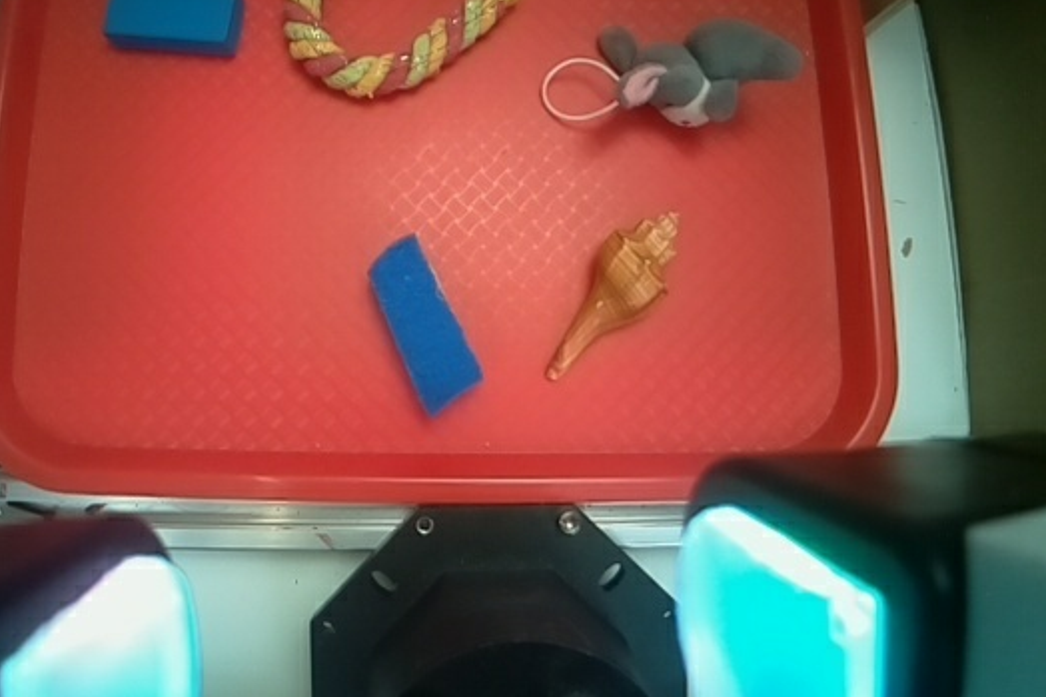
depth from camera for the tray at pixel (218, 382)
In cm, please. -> 28.5 cm
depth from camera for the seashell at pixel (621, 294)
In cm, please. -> 27.5 cm
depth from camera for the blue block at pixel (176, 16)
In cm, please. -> 29.2 cm
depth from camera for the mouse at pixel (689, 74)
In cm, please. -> 26.1 cm
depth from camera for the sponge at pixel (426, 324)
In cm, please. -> 27.2 cm
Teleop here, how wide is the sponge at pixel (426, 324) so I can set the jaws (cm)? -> 2.7 cm
